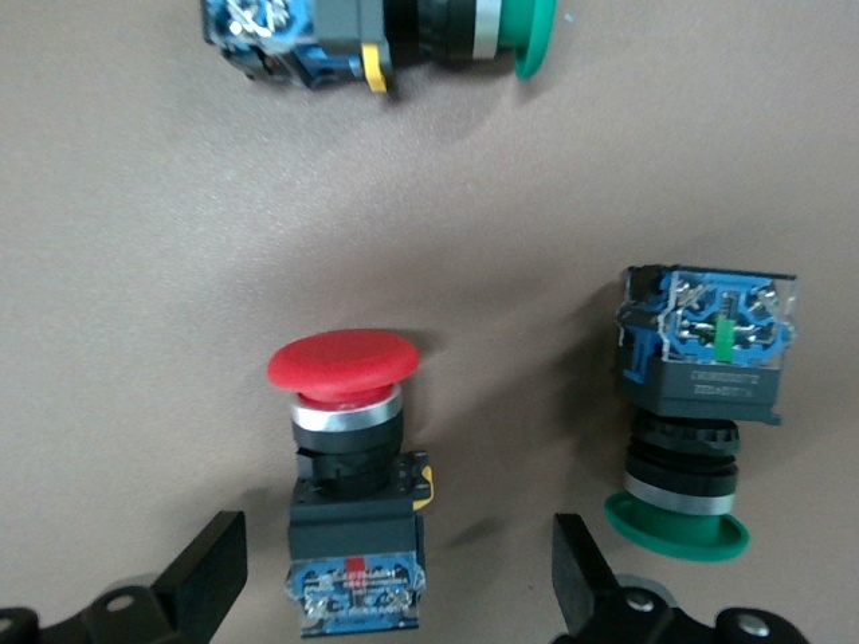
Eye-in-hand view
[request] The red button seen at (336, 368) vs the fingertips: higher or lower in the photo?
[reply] higher
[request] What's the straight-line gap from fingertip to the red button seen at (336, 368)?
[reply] 0.065 m
